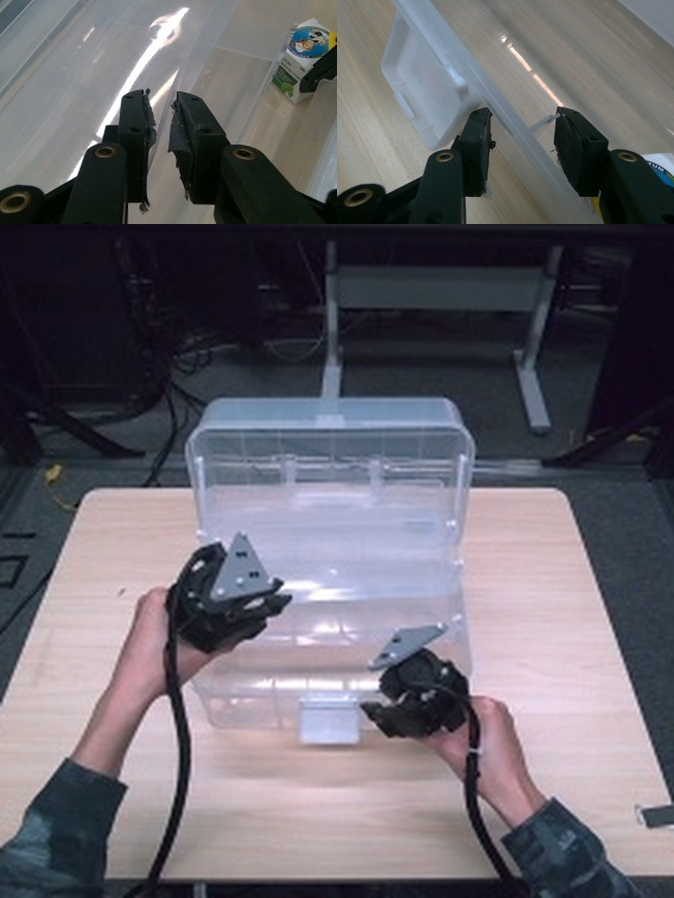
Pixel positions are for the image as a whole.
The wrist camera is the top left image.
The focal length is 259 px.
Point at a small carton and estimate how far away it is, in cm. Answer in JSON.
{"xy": [303, 59], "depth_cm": 22.8}
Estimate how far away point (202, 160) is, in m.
0.077
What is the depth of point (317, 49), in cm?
22.8
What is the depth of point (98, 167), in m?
0.066
